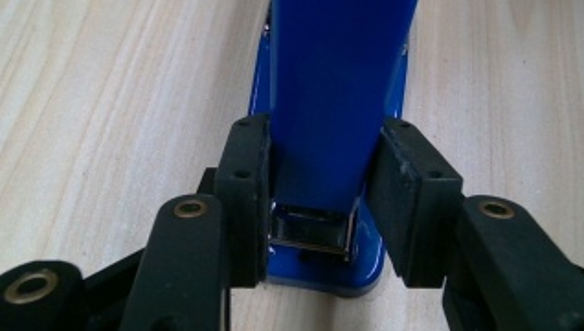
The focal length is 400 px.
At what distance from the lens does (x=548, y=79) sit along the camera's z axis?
6.12 inches

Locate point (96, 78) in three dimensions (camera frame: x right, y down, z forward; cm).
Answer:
(-7.8, -3.5, 15.8)

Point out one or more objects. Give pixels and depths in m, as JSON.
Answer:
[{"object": "raised blue stapler", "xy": [344, 46], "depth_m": 0.066}]

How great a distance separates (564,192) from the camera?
0.455ft

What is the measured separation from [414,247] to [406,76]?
0.101m

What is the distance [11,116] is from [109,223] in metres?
0.062

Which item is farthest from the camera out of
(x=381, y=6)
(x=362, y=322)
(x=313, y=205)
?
(x=362, y=322)

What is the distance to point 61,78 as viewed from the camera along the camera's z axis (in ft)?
0.520

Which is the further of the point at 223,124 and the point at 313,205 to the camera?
the point at 223,124

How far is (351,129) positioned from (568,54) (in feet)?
0.444

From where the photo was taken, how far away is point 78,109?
0.153 m

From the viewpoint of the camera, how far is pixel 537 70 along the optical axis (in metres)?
0.157

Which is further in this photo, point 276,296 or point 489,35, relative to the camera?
point 489,35

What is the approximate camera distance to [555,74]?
0.156m

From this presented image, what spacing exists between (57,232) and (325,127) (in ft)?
0.351

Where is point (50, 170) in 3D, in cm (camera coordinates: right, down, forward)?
(-8.7, 0.2, 14.4)

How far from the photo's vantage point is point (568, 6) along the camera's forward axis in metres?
0.170

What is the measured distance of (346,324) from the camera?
12.4 cm
